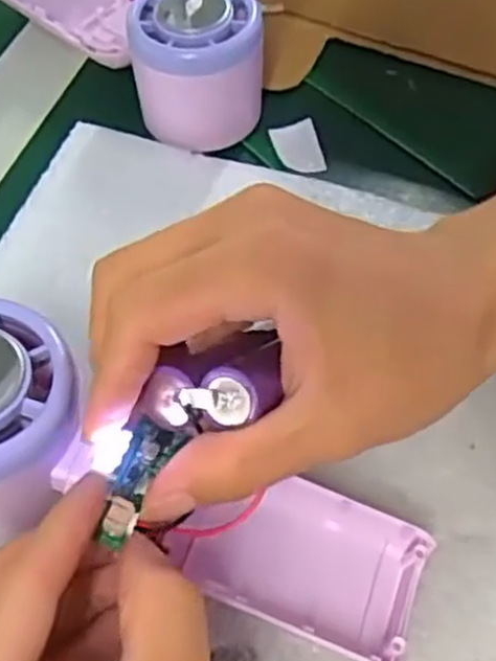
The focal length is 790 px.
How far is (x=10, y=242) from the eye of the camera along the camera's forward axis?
0.31 m

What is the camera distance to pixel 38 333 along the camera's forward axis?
0.23 m

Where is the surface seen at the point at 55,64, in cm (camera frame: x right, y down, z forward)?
(-9.0, -12.5, 36.7)

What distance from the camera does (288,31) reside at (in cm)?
40.0

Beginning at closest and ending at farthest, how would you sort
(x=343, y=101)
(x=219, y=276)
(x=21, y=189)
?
(x=219, y=276)
(x=21, y=189)
(x=343, y=101)

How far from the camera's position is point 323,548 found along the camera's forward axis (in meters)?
0.24

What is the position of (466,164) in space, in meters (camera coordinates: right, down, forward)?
(0.098, -0.075, 0.354)

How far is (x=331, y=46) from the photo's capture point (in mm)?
398

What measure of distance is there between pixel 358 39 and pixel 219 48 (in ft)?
0.37

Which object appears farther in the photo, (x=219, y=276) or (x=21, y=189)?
(x=21, y=189)

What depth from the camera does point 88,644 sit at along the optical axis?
0.21 meters

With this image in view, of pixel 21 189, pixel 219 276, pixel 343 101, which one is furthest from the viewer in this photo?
pixel 343 101

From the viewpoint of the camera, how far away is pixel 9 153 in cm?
35.4

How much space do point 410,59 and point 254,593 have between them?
279 millimetres

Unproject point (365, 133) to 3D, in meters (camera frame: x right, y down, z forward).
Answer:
(0.054, -0.091, 0.364)

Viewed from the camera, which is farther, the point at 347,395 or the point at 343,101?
the point at 343,101

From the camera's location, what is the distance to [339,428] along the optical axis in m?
0.20

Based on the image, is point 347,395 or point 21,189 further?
point 21,189

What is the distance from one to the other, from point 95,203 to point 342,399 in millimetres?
165

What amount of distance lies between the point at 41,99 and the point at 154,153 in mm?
66

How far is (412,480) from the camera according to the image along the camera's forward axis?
262 mm

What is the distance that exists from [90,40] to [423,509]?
249 millimetres

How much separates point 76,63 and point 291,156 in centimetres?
10.9
